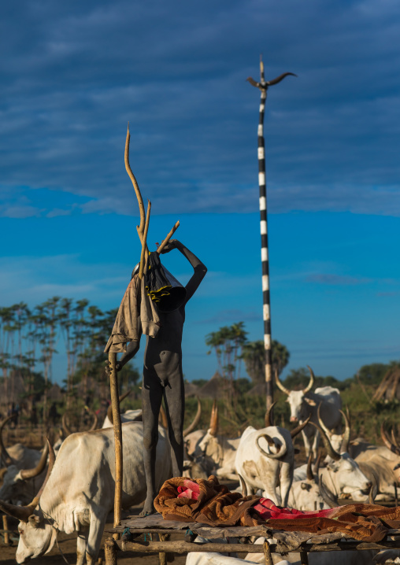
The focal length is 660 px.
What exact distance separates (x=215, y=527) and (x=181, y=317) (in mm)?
2266

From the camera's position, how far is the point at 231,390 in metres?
21.8

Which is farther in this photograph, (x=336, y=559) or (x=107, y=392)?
(x=107, y=392)

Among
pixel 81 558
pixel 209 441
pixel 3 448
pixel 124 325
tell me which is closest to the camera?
pixel 124 325

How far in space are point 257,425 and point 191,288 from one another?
13.3 metres

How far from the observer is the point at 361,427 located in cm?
1994

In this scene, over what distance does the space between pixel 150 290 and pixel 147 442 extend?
1472mm

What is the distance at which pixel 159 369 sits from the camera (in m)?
6.18

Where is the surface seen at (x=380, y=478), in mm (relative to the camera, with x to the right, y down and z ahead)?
(3391, 3686, 12383)

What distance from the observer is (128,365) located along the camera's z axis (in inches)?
1148

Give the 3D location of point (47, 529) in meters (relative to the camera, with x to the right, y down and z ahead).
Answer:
(-1.73, 2.80, 7.47)

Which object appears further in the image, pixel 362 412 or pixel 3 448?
pixel 362 412

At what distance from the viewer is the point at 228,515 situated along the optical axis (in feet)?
15.9

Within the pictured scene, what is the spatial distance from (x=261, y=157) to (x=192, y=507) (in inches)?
445

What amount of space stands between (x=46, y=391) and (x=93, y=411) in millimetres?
3013

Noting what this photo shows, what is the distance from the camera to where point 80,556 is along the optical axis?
697 cm

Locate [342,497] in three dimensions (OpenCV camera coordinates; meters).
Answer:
(2.37, 3.59, 10.99)

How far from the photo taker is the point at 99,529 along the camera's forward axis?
7008 millimetres

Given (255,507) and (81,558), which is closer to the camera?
(255,507)

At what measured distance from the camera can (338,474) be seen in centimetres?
1101

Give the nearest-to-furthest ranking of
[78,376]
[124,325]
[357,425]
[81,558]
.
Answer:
[124,325] → [81,558] → [357,425] → [78,376]

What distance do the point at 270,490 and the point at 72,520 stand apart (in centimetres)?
301

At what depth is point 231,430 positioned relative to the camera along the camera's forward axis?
2023cm
